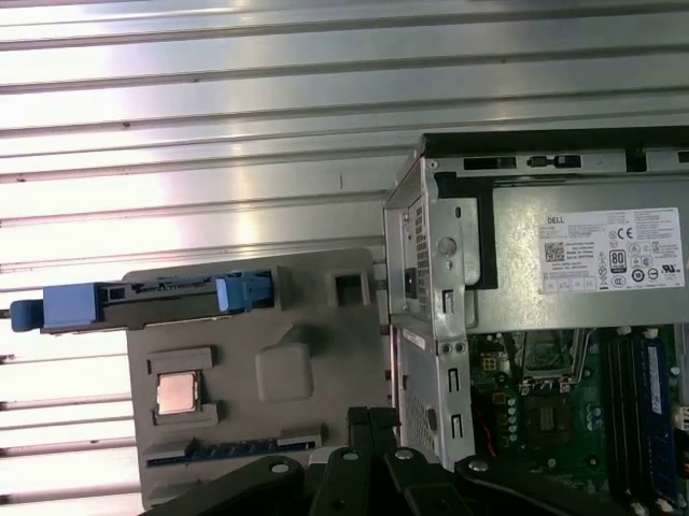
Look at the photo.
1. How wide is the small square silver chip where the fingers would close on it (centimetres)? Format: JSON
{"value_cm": 3.4}
